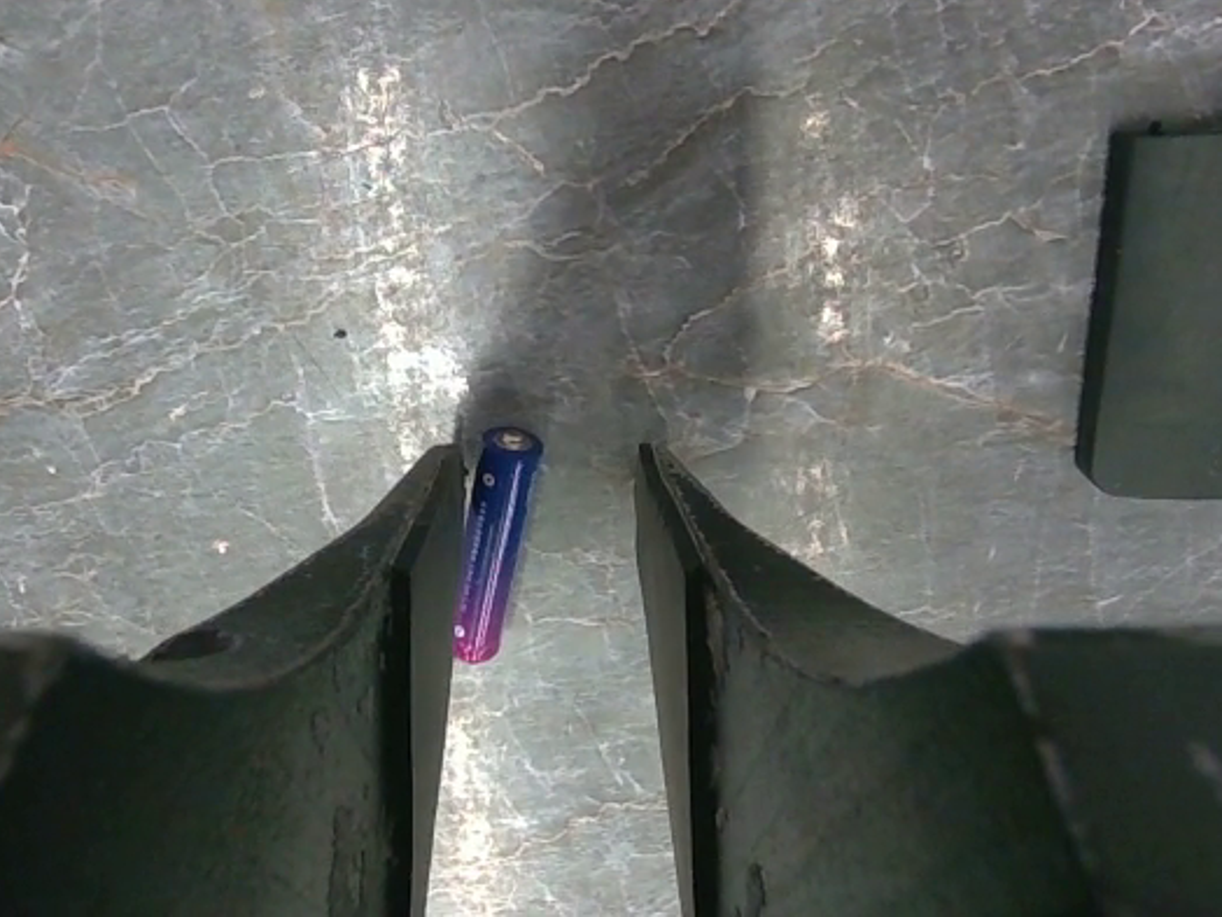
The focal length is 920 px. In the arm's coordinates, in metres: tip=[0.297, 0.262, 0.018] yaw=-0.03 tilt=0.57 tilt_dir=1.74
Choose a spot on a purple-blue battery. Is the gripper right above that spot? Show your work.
Purple-blue battery: at (509, 463)
Going straight down, the gripper lands at: (549, 460)
Gap right in the image ≈ -0.006 m
Gap up in the image ≈ 0.001 m
Image right, in the arm's axes = (cos(yaw), sin(yaw)) = (cos(-0.03), sin(-0.03)) = (1.000, -0.030)
Image up, in the arm's axes = (-sin(yaw), cos(yaw)) = (0.030, 1.000)
Move = gap right * image right + gap up * image up = -0.006 * (1.000, -0.030) + 0.001 * (0.030, 1.000) = (-0.006, 0.001) m
Target = tip + move = (0.297, 0.262) + (-0.006, 0.001) = (0.291, 0.263) m
Length of the move = sqrt((-0.006)^2 + 0.001^2) = 0.006 m
Lined up (within 0.02 m)? 0.006 < 0.02, so yes
